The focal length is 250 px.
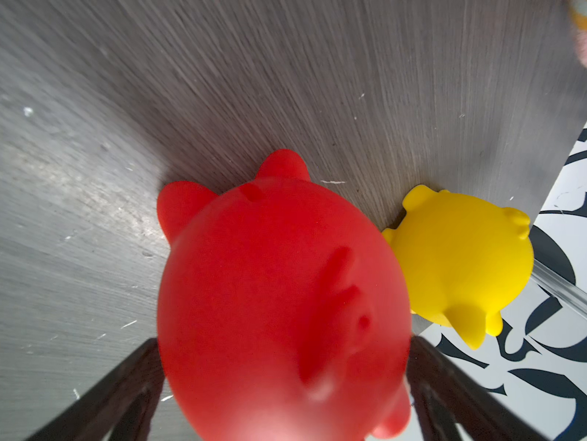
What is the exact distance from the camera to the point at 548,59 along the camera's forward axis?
216 mm

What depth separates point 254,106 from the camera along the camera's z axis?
120 mm

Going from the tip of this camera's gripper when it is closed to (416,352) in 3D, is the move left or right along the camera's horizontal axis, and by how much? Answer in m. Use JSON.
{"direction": "right", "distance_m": 0.049}

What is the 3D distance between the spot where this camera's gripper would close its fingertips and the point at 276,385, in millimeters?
28

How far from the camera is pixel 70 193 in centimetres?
10.3

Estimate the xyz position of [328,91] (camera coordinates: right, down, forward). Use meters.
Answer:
(0.019, -0.067, 0.135)

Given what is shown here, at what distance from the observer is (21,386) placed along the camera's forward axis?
15.4 cm

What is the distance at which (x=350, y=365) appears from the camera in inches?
2.95

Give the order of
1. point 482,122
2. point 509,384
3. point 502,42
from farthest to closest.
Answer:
point 509,384, point 482,122, point 502,42

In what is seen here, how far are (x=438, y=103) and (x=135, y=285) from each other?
9.35 inches

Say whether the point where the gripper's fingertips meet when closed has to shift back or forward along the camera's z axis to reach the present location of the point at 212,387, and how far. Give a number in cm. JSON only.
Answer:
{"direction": "back", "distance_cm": 2.7}

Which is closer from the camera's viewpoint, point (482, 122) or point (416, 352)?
point (416, 352)

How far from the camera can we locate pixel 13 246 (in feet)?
0.344

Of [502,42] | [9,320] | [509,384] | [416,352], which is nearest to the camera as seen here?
[416,352]

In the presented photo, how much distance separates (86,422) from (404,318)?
0.096m

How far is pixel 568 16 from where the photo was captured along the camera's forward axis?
19.5 cm

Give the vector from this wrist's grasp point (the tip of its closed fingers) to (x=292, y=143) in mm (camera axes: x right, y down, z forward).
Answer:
(4, -90, 46)

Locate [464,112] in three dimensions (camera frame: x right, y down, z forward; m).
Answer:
(0.137, -0.082, 0.204)

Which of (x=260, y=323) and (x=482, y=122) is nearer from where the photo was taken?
(x=260, y=323)

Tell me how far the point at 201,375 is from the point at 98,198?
0.092 m

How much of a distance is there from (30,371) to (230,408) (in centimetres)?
17.5

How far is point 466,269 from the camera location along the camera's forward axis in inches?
7.67

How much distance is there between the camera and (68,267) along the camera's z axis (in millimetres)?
123

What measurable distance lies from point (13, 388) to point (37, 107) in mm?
178

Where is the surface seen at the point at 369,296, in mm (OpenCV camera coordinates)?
(24, 22, 80)

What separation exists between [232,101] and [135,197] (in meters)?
0.065

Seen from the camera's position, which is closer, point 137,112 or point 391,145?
point 137,112
